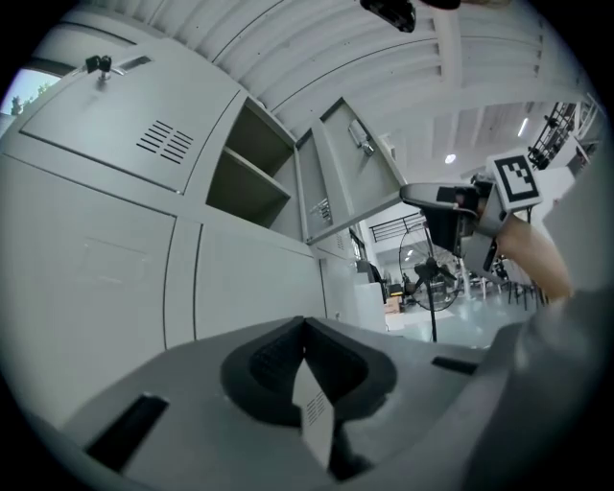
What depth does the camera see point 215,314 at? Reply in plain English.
The z-distance from the camera to point 215,314 is 14.1cm.
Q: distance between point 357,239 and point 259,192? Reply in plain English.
Point 259,192 lies at a distance from point 357,239 of about 449.4cm.
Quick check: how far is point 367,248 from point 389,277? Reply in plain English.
The vector from point 367,248 to point 389,277 has a length of 135.3cm.
